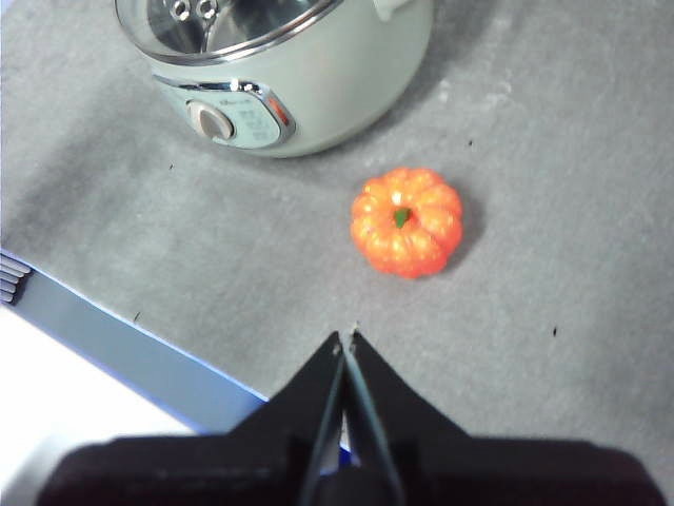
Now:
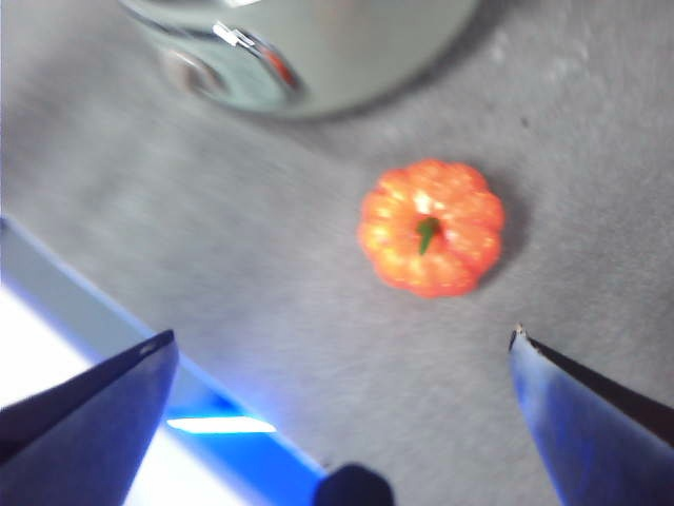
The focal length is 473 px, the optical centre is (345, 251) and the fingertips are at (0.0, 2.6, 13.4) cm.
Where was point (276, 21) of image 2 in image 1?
[275, 71]
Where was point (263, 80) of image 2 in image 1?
[265, 120]
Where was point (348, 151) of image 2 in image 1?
[334, 179]
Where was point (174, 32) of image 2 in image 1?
[194, 88]
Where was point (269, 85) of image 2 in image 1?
[269, 124]
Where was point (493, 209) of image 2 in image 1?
[451, 197]
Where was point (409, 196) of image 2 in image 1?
[385, 193]
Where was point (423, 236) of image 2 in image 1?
[399, 220]
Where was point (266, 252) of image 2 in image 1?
[276, 267]
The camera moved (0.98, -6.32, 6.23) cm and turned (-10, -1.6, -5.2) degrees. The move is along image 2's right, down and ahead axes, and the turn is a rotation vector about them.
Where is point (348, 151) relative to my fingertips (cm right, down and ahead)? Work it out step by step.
Same point in image 1: (334, 179)
Lens distortion: small
Without the rotation = (334, 179) rotated by (10, 1.6, 5.2) degrees = (358, 91)
Disparity in y = 91 - 151 = -60 px
Pixels from centre = 91 - 251 = -160 px
Depth = (focal length * move down - pixels from centre * move ahead) / disparity = (473 * (-6.32) - (-160) * 6.23) / (-60) = (-2989.36 - (-996.8)) / (-60) = -1992.56 / (-60) = 33.2 cm
Right of the camera = (x - centre x) * depth / focal length = (348 - 345) * 33.2 / 473 = 0.2 cm
Down from the camera = (y - centre y) * depth / focal length = (151 - 251) * 33.2 / 473 = -7.0 cm
From the fingertips = (right, down, depth) - fingertips = (0.2, -7.0, 33.2) - (0.0, 2.6, 13.4) = (0.2, -9.6, 19.8) cm
Between the fingers? no
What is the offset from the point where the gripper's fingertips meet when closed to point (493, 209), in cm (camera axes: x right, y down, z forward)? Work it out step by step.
Same point in image 1: (451, 197)
Lens distortion: small
Without the rotation = (451, 197) rotated by (10, 1.6, 5.2) degrees = (477, 121)
Disparity in y = 121 - 209 = -88 px
Pixels from centre = 121 - 251 = -130 px
Depth = (focal length * move down - pixels from centre * move ahead) / disparity = (473 * (-6.32) - (-130) * 6.23) / (-88) = (-2989.36 - (-809.9)) / (-88) = -2179.46 / (-88) = 24.8 cm
Right of the camera = (x - centre x) * depth / focal length = (493 - 345) * 24.8 / 473 = 7.8 cm
Down from the camera = (y - centre y) * depth / focal length = (209 - 251) * 24.8 / 473 = -2.2 cm
From the fingertips = (right, down, depth) - fingertips = (7.8, -2.2, 24.8) - (0.0, 2.6, 13.4) = (7.8, -4.8, 11.4) cm
Between the fingers? no
